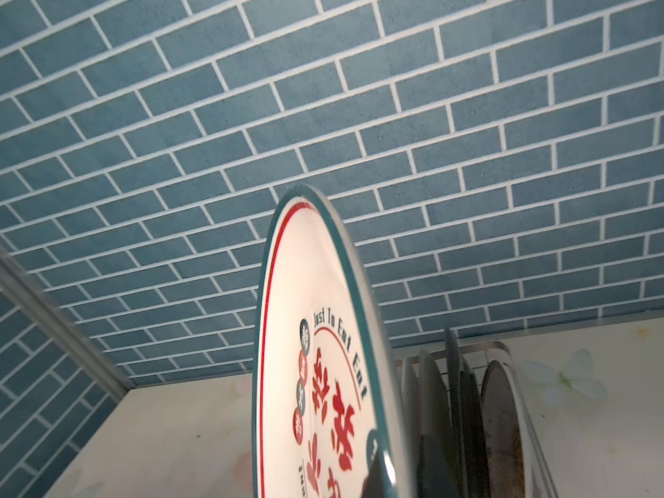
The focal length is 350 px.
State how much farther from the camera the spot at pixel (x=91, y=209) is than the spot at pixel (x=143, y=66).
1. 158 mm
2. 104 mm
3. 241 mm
1
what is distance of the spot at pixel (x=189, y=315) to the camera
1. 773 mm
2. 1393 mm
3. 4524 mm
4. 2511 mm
1
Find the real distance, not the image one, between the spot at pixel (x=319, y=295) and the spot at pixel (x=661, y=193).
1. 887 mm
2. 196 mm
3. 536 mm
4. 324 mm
3
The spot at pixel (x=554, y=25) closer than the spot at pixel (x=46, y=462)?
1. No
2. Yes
2
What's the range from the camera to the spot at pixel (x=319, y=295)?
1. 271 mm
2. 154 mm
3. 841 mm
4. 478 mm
2
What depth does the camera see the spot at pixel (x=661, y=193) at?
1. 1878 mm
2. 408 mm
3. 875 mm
2
